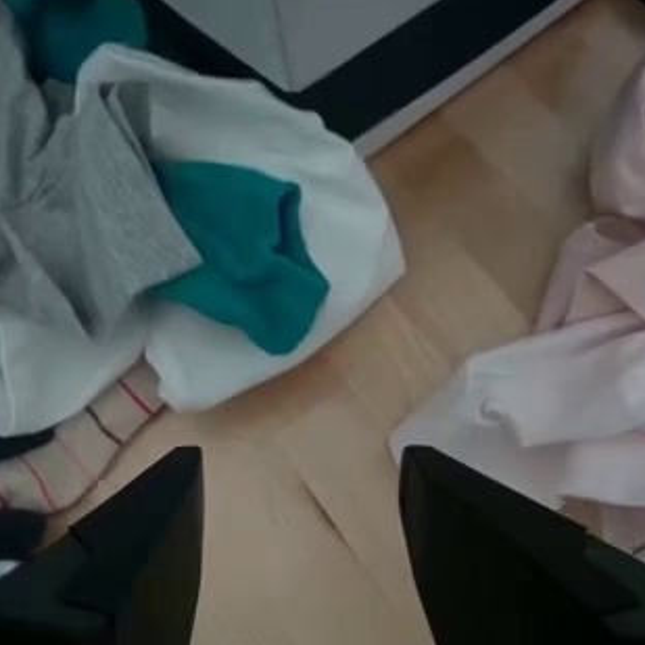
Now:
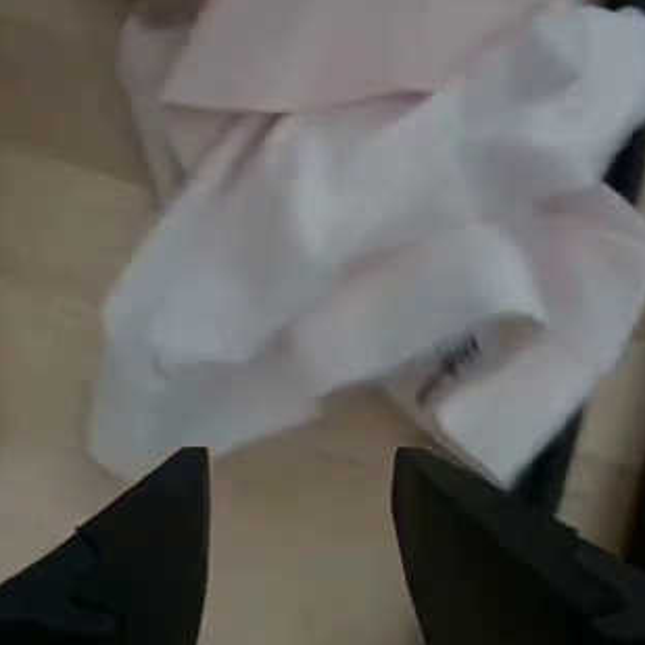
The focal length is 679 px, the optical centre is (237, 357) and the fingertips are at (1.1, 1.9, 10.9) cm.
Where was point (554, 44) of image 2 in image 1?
out of view
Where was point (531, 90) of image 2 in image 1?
out of view
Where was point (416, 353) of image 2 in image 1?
out of view
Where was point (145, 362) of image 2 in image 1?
[477, 401]
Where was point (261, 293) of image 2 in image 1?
[572, 412]
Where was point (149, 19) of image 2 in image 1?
[600, 229]
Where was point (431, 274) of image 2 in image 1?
out of view
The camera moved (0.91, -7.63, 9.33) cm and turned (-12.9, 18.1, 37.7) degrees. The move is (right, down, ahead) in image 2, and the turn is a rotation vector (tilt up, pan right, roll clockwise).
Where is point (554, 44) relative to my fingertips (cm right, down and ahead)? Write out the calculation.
In image 1: out of view, so can't triangulate
Estimated depth: about 16.8 cm
Right of the camera = (x - centre x) * depth / focal length = (554 - 237) * 16.8 / 679 = 7.8 cm
Down from the camera = (y - centre y) * depth / focal length = (44 - 357) * 16.8 / 679 = -7.7 cm
From the fingertips = (right, down, depth) - fingertips = (7.8, -7.7, 16.8) - (1.1, 1.9, 10.9) = (6.7, -9.6, 5.9) cm
If I closed now, would that point be between the fingertips? no
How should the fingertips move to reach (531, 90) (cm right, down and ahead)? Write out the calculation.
In image 1: out of view, so can't triangulate
Estimated depth: about 16.6 cm
Right of the camera = (x - centre x) * depth / focal length = (531 - 237) * 16.6 / 679 = 7.2 cm
Down from the camera = (y - centre y) * depth / focal length = (90 - 357) * 16.6 / 679 = -6.5 cm
From the fingertips = (right, down, depth) - fingertips = (7.2, -6.5, 16.6) - (1.1, 1.9, 10.9) = (6.1, -8.4, 5.7) cm
If I closed now, would that point be between the fingertips? no
